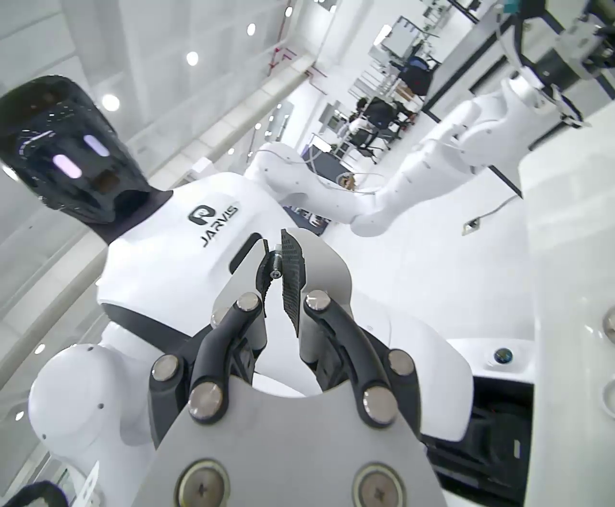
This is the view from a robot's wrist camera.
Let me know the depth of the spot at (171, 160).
roughly 4443 millimetres

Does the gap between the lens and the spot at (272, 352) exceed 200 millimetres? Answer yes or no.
yes

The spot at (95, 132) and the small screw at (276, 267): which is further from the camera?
the spot at (95, 132)

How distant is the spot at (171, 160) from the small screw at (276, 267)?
roughly 5205 millimetres

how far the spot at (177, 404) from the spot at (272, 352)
roughly 287 millimetres

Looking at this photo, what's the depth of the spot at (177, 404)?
roughly 62 millimetres

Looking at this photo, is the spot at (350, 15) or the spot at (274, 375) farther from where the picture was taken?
the spot at (350, 15)

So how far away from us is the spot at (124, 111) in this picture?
roughly 3464 millimetres

